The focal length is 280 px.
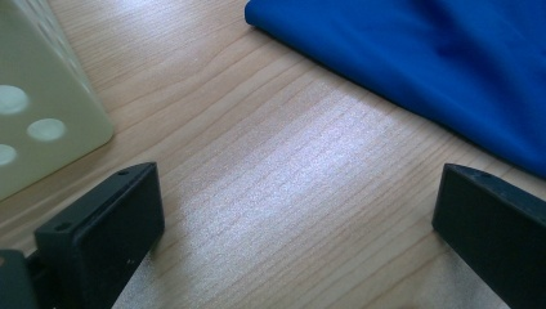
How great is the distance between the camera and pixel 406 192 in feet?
0.334

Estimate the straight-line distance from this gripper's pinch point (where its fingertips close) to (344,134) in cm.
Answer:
2.4

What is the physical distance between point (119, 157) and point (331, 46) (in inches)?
4.02

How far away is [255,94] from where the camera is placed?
12.2 centimetres

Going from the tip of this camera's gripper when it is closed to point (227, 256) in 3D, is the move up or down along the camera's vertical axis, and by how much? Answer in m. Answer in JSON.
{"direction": "down", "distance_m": 0.027}

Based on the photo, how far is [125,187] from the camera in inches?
2.63

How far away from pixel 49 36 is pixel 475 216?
133 mm

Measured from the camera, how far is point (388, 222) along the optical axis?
97 mm

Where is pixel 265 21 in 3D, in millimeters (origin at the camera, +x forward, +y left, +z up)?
(133, 3, 64)

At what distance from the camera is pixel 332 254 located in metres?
0.092

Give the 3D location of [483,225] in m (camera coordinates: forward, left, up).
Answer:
(0.070, -0.054, -0.018)

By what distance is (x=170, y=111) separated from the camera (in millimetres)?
118

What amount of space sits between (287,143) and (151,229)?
5.8 cm

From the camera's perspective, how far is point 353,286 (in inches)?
3.44

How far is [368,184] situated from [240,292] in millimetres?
58

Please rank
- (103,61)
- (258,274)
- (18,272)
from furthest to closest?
1. (103,61)
2. (258,274)
3. (18,272)

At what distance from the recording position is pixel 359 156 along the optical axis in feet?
0.356

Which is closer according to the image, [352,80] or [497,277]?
[497,277]

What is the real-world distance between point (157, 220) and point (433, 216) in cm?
9.1

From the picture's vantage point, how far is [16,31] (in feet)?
0.217

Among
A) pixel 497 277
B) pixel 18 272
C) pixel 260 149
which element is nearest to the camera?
pixel 18 272

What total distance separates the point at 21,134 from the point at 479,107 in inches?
6.51

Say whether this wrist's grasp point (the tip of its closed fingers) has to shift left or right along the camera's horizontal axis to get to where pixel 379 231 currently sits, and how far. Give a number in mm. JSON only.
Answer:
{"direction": "right", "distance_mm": 26}

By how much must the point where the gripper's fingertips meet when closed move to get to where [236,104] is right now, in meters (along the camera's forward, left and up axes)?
(0.007, 0.026, 0.028)

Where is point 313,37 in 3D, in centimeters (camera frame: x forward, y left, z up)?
(12.9, -1.9, 5.4)

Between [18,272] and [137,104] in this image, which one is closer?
[18,272]

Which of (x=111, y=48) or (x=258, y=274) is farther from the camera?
(x=111, y=48)
